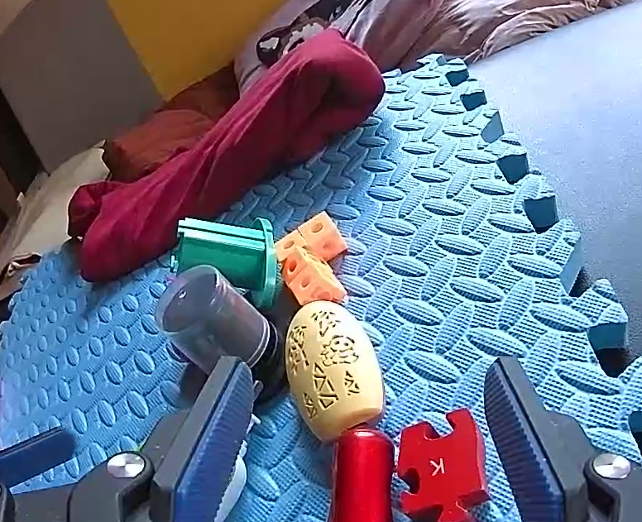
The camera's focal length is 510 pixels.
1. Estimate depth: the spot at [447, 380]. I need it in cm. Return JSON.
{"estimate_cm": 22}
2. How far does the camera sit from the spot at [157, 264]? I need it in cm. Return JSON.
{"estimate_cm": 41}
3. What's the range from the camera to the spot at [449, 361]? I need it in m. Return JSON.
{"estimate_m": 0.22}
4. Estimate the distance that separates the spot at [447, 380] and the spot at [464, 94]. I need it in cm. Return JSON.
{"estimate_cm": 24}
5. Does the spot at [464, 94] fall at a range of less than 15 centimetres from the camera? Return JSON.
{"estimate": false}
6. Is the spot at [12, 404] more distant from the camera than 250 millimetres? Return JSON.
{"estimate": true}
